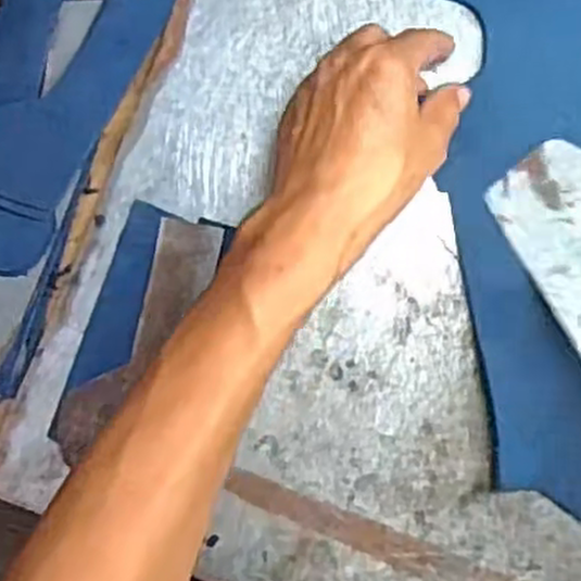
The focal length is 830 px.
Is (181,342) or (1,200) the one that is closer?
(181,342)

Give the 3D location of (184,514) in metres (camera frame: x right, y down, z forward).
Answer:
(-0.042, 0.086, 0.329)

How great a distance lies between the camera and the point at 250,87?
45.2 cm

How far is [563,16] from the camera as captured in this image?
44.0 cm

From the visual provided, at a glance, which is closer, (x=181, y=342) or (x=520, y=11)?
(x=181, y=342)

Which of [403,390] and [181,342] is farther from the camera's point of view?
[403,390]

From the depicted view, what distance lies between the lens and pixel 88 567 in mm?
312

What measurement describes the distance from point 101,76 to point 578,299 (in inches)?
10.88

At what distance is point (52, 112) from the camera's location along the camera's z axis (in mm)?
445

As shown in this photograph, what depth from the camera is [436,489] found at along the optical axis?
44.7 centimetres

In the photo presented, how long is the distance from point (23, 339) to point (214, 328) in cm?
16.2

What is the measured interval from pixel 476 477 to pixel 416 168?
0.573ft

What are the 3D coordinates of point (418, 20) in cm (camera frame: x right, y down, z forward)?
(6.9, -14.7, 44.7)

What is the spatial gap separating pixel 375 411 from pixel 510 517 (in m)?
0.087

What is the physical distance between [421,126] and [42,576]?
239mm

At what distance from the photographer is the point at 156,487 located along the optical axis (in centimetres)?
32.3

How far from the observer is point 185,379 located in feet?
1.099

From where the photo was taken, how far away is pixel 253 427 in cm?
45.1

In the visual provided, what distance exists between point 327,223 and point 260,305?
0.044m

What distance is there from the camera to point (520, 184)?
1.432ft

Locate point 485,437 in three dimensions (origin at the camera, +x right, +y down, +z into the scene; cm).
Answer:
(10.1, 7.5, 44.3)
